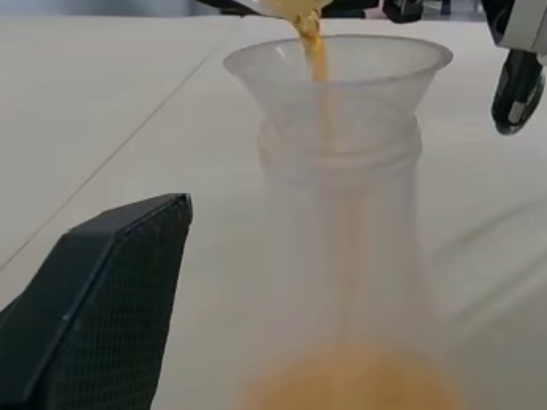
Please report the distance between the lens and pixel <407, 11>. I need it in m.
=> Its depth is about 0.17 m.
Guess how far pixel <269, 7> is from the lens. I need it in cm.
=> It's about 15 cm away.
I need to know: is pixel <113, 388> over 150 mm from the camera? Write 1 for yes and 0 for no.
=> 0
